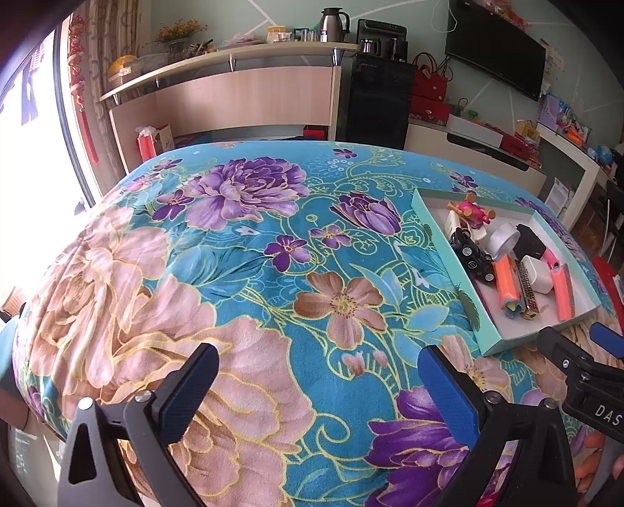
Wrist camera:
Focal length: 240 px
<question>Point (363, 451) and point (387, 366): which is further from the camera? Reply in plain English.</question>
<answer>The farther one is point (387, 366).</answer>
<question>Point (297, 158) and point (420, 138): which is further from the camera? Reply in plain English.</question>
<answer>The farther one is point (420, 138).</answer>
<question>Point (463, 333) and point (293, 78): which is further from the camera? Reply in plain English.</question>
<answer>The farther one is point (293, 78).</answer>
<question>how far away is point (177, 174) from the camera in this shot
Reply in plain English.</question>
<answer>I'd estimate 0.358 metres.</answer>
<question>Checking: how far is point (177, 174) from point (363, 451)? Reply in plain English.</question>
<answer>I'd say 0.477 metres.</answer>
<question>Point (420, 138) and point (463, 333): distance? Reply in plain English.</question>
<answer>Just about 1.377 metres.</answer>
